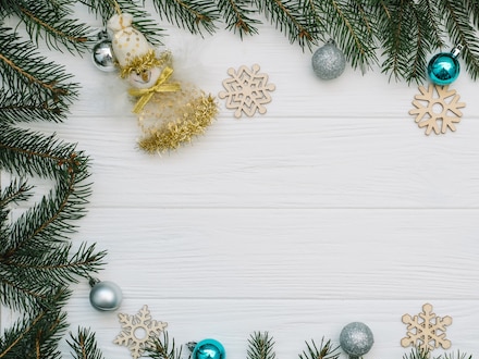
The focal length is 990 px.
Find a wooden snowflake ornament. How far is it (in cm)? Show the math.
Pixel: (437, 109)
Opposite edges: (412, 103), (461, 113)
Size in the image = sqrt((461 - 412)**2 + (113 - 103)**2) = 50 px
Real size ~ 4.7 cm
Distance = focal length * real size / size in the image = 990 * 4.7 / 50 = 93.1 cm
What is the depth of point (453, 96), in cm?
92.6
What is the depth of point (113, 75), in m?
0.916
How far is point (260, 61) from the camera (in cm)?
92.7
